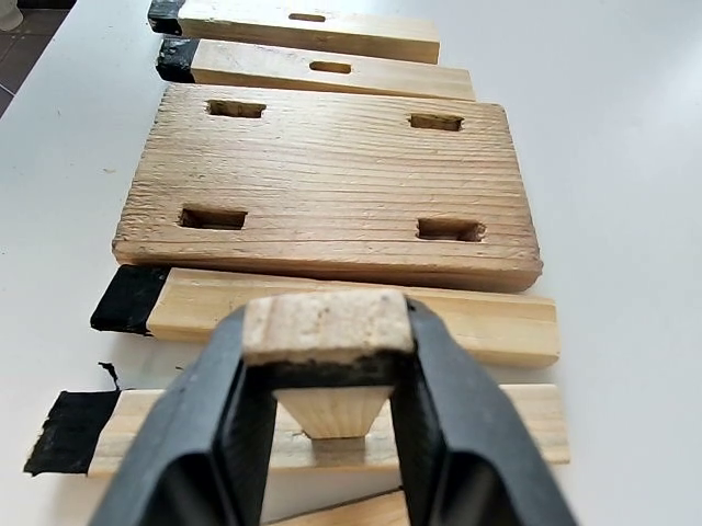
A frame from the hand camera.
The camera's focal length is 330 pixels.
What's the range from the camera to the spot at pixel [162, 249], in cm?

Around 14.4 cm.

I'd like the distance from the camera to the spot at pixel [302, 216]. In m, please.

Around 0.149 m.

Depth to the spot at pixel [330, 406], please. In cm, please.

Around 8.4 cm.

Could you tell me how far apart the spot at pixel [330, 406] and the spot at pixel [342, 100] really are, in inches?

Around 6.6 in.

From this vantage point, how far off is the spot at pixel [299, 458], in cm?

Around 11.3 cm.

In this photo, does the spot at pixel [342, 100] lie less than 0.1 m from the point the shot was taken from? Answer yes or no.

No.

